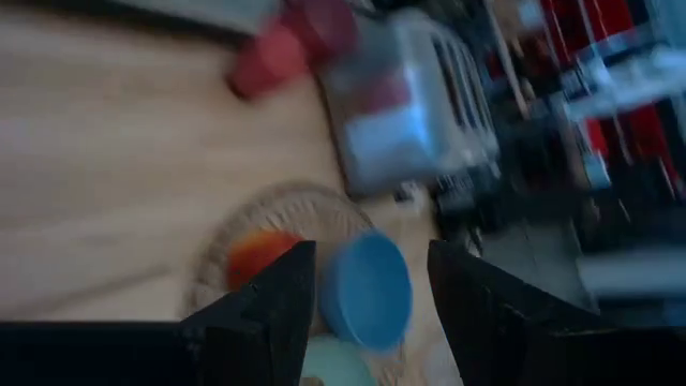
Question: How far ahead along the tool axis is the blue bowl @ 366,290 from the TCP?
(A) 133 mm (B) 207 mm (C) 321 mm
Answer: (C) 321 mm

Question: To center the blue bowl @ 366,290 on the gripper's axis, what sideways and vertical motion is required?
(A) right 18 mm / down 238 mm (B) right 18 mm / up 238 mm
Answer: (A) right 18 mm / down 238 mm

